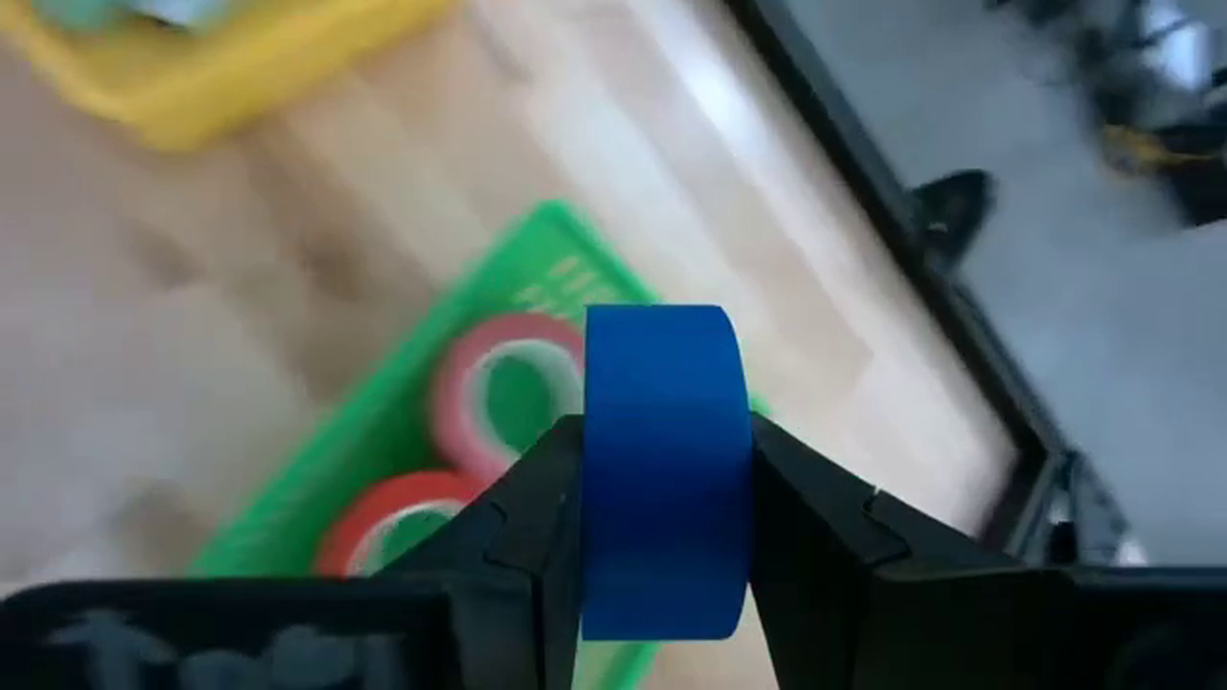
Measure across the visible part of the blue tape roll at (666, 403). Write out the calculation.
Physical size ~ 5.5 cm
Edges: (667, 307), (667, 639)
Apparent size = 639 - 307 = 332 px
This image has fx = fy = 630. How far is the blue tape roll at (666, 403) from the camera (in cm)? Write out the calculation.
Depth = focal length * physical size / apparent size = 630 * 5.5 / 332 = 10.4 cm
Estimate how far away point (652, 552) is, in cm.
9.2
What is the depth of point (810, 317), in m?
0.310
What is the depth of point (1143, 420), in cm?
217.8
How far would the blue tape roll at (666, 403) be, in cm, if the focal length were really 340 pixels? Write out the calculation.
Depth = focal length * physical size / apparent size = 340 * 5.5 / 332 = 5.6 cm
